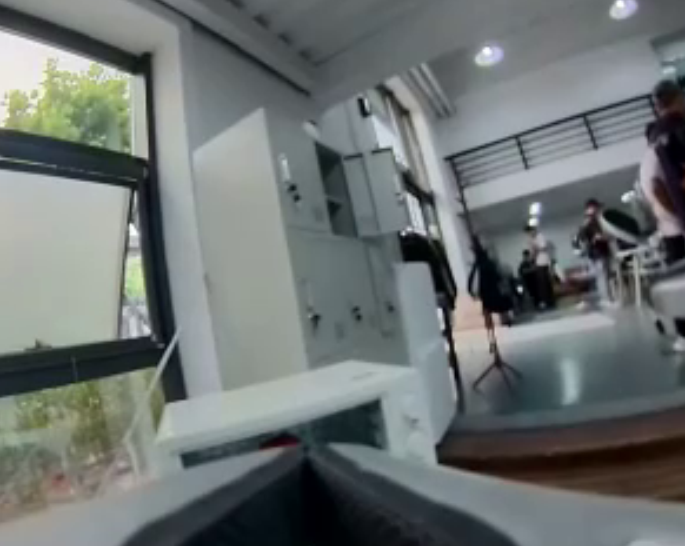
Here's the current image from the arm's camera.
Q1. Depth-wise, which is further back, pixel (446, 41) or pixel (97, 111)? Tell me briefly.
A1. Ranking pixel (446, 41) and pixel (97, 111) by depth, the farther comes out as pixel (446, 41).

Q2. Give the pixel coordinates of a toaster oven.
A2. (283, 408)

